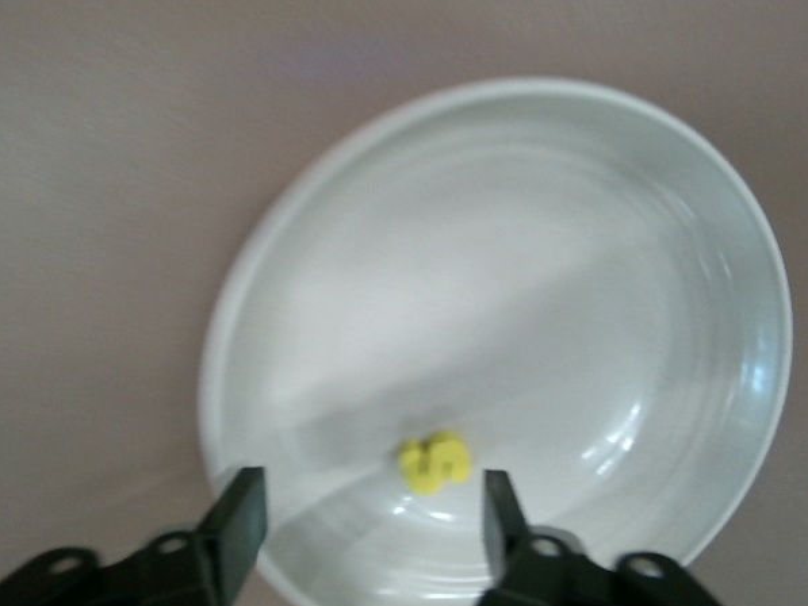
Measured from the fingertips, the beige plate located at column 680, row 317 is 4.9 inches away.
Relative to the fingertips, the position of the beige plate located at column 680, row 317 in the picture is higher.
